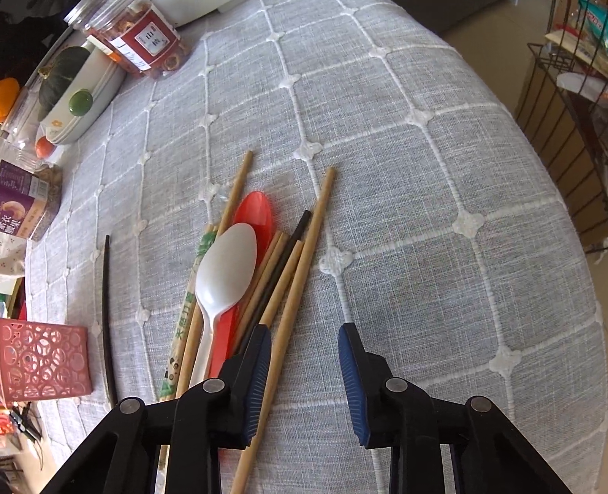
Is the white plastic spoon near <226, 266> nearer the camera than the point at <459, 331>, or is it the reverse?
point at <459, 331>
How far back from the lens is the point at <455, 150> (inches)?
5.3
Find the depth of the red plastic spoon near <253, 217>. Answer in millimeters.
159
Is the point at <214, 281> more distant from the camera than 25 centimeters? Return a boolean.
false
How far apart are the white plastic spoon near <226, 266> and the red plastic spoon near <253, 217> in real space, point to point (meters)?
0.033
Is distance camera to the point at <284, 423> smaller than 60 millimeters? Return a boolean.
false
